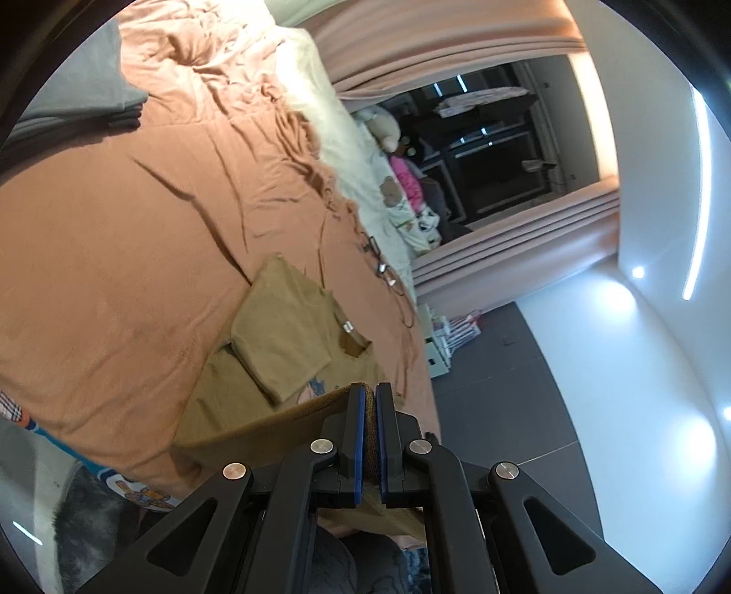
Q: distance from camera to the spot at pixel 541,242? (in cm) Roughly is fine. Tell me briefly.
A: Seen from the camera, the spot at pixel 541,242 lies at a depth of 168 cm.
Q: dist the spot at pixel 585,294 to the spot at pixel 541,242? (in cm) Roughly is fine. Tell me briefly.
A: distance from the spot at pixel 585,294 to the spot at pixel 541,242 is roughly 73 cm
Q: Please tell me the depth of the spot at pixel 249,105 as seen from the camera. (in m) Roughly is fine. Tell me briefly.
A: Along the camera's viewing axis, the spot at pixel 249,105 is 0.52 m out.
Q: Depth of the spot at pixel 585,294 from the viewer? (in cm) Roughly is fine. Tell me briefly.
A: The camera sees the spot at pixel 585,294 at a depth of 187 cm.
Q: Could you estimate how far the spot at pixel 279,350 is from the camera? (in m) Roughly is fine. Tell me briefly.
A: The spot at pixel 279,350 has a depth from the camera of 0.38 m.
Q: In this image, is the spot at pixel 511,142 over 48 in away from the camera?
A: Yes.
